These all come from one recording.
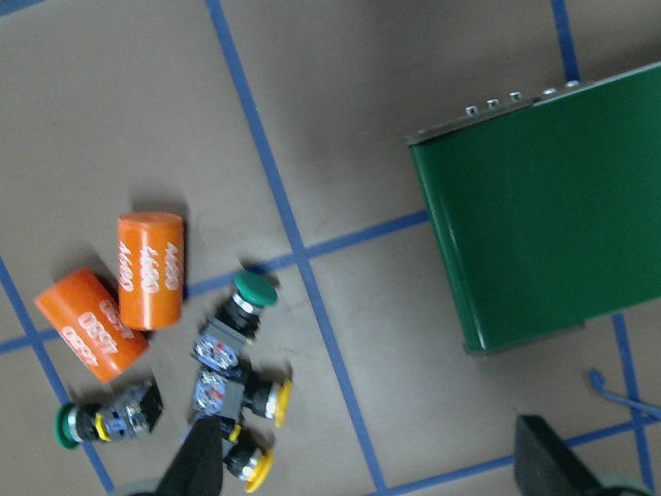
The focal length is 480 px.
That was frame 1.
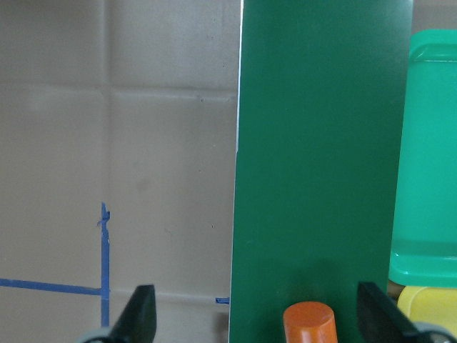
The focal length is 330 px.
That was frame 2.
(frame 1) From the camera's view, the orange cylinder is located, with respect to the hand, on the left.
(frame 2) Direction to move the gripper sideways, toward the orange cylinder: right.
